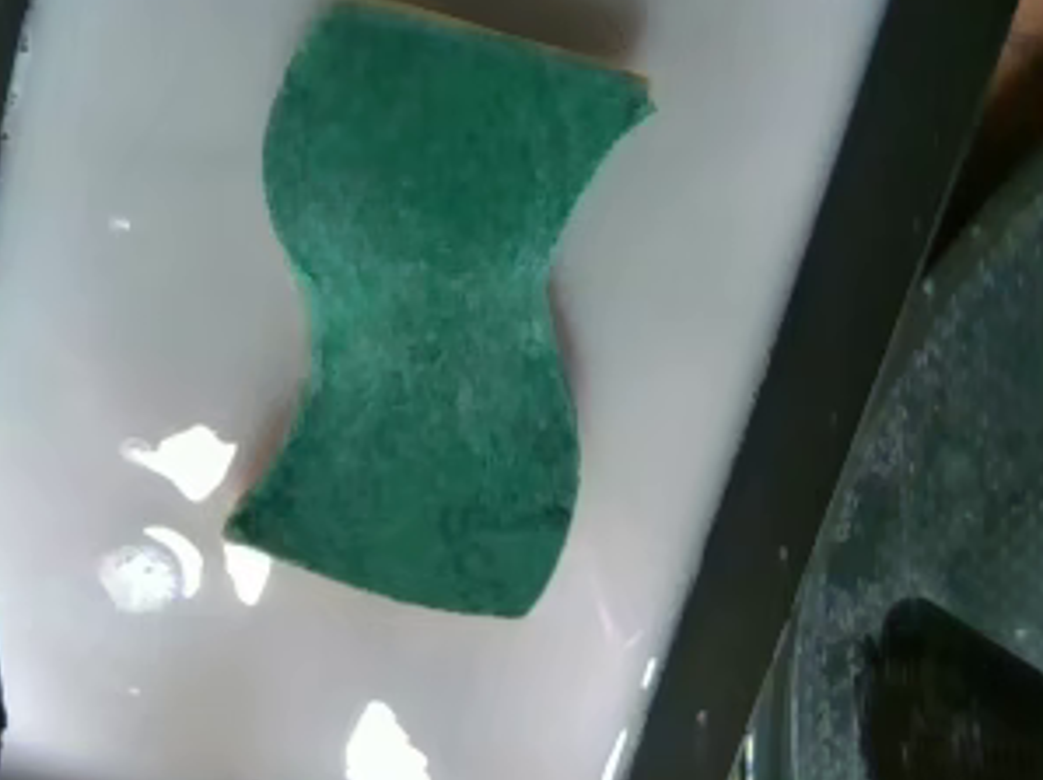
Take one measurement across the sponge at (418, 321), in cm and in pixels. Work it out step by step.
Physical span ≈ 11.3 cm
Edge pixels: (368, 588), (475, 28)
Span in pixels = √((475 - 368)² + (588 - 28)²) = 570 px
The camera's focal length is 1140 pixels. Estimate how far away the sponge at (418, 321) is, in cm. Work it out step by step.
Depth = focal length · physical span / span in pixels = 1140 · 11.3 / 570 = 22.6 cm
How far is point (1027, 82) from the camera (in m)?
0.242
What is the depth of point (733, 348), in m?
0.251
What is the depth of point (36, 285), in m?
0.248
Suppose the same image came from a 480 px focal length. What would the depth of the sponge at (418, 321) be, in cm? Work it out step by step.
Depth = focal length · physical span / span in pixels = 480 · 11.3 / 570 = 9.5 cm
